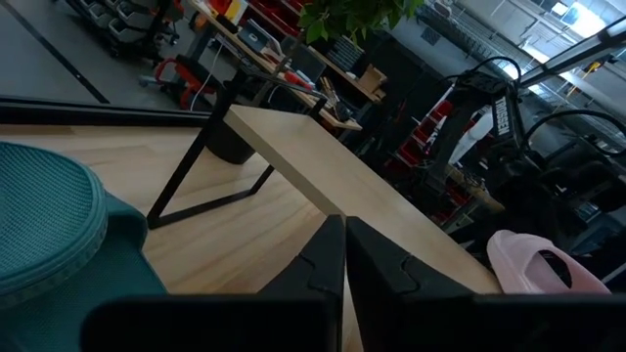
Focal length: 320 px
Estimate the depth separation of the spot at pixel x=41, y=74 relative to the spot at pixel x=174, y=237. No need to be exact.
Answer: ~1.5m
I'm trying to figure out how much farther back the spot at pixel x=393, y=67 is than the spot at pixel x=151, y=100. Any idea? No need to be exact.
Answer: ~2.2m
distance the spot at pixel x=393, y=67 and the spot at pixel x=174, y=237
No need to be exact.
Answer: ~4.8m
